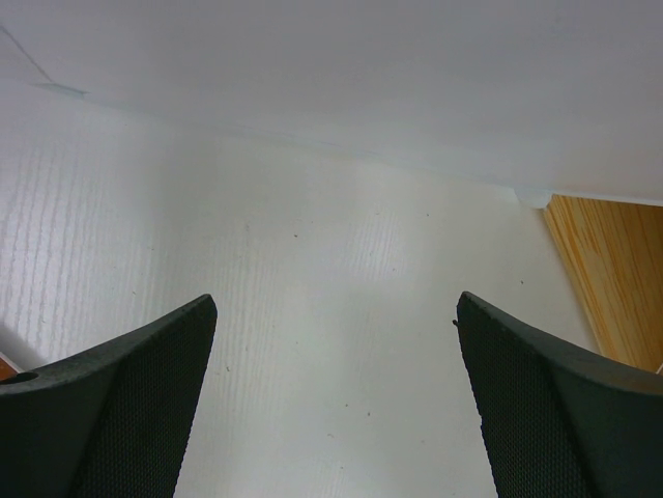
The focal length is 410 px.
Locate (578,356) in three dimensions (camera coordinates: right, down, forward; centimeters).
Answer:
(5.3, 2.3, 8.8)

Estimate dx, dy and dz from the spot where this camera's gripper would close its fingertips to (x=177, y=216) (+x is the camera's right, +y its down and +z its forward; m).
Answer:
(-0.103, -0.041, 0.116)

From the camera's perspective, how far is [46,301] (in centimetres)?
24.1

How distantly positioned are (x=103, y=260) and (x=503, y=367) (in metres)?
0.239

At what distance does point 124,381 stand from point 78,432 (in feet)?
0.051

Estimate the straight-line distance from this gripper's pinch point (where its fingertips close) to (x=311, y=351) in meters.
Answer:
0.195

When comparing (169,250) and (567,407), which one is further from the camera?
(169,250)

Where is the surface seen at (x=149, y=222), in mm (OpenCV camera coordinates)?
(-120, -18, 258)

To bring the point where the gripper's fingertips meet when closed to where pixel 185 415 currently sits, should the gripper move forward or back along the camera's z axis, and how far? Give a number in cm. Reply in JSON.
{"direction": "back", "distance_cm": 2.9}

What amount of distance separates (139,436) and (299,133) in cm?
23.2

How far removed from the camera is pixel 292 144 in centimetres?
29.1

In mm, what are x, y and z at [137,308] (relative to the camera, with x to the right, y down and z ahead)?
(-131, 38, 265)

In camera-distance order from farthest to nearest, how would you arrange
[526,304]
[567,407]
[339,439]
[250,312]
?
[526,304] > [339,439] > [250,312] > [567,407]

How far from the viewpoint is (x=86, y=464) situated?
74 millimetres

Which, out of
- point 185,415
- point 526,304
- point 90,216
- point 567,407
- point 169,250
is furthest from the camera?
point 526,304

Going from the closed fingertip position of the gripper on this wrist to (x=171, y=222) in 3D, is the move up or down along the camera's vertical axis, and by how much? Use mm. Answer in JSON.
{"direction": "up", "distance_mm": 37}

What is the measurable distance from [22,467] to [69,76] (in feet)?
0.756

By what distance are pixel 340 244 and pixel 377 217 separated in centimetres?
4.0

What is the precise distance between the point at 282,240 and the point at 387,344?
143mm

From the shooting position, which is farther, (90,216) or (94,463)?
(90,216)

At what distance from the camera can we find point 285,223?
300 millimetres

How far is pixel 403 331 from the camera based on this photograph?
0.374 m

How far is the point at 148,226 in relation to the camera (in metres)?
0.259

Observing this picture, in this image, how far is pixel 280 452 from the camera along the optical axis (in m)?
0.338

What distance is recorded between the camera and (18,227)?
227 mm

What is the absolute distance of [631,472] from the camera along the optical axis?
6.3 cm

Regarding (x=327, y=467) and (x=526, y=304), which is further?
(x=526, y=304)
